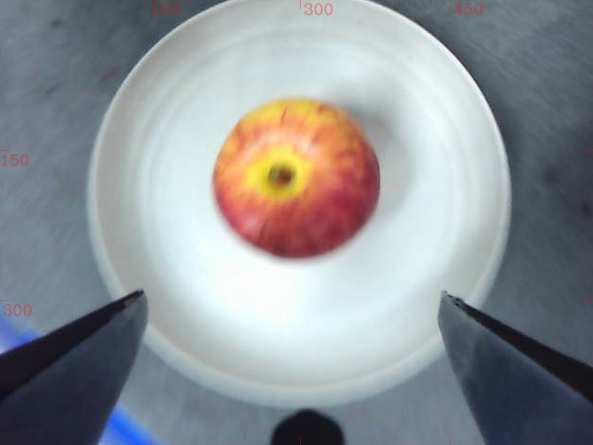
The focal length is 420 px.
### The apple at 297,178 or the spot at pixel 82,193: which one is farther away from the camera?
The spot at pixel 82,193.

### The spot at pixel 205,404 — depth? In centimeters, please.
24.0 cm.

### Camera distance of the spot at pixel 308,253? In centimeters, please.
17.0 cm.

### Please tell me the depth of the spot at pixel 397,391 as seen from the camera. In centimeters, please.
22.7 cm.

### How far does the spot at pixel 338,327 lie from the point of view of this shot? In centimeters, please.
22.5 cm.

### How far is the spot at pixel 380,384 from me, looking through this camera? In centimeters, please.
22.8 cm.

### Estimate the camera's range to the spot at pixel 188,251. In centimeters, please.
23.3 cm.

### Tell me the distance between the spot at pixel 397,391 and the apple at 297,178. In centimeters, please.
13.6 cm.

